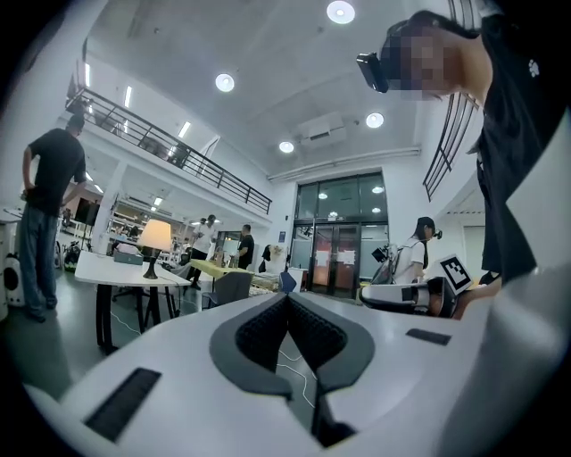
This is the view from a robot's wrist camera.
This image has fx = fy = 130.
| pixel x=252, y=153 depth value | 501.4 centimetres |
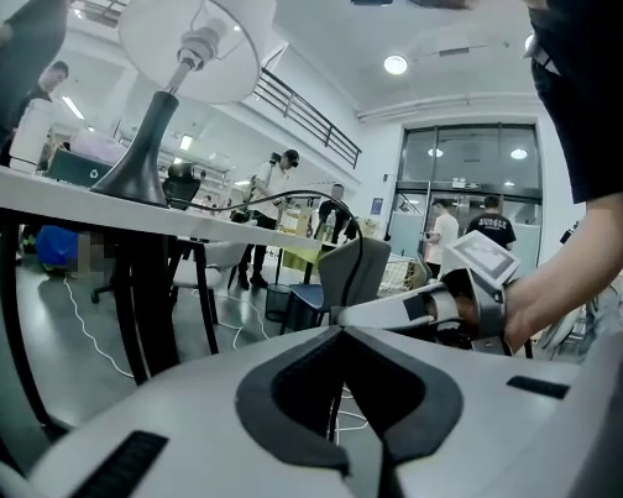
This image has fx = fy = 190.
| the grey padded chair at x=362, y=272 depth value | 90.6 centimetres |
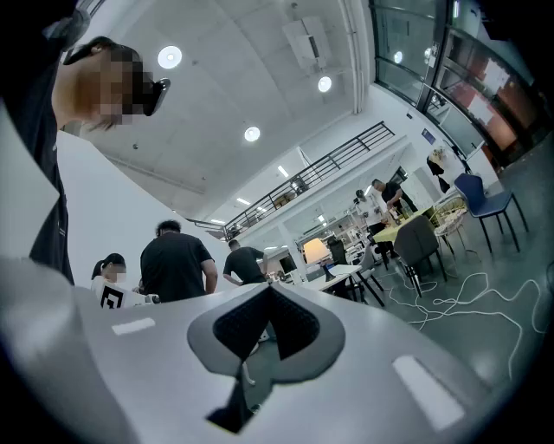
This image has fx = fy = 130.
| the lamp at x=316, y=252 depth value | 98.1 centimetres |
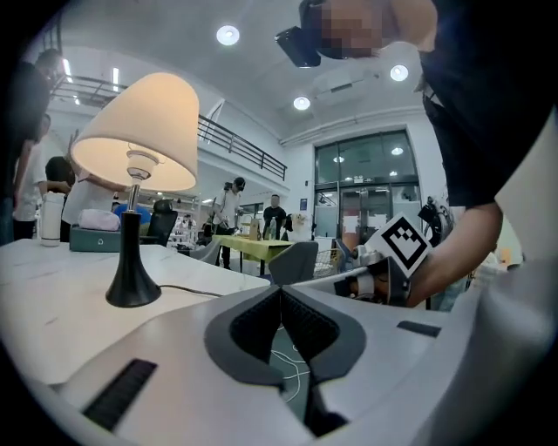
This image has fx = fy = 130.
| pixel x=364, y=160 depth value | 374.1 centimetres |
